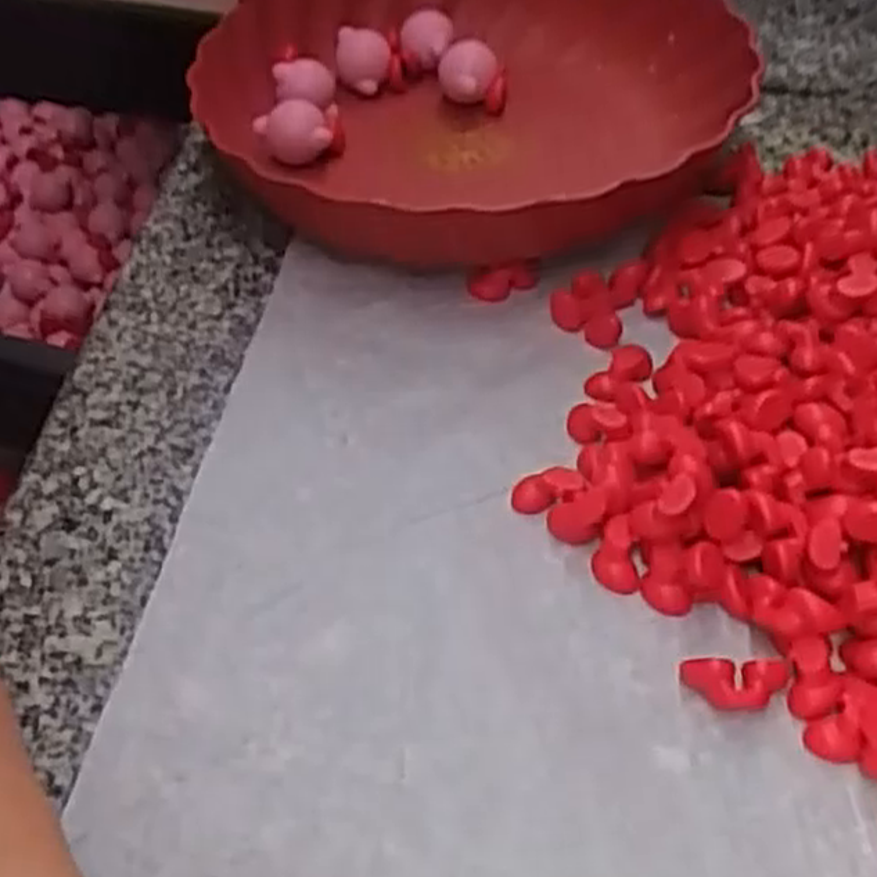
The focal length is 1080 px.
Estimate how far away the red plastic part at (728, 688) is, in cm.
33.1
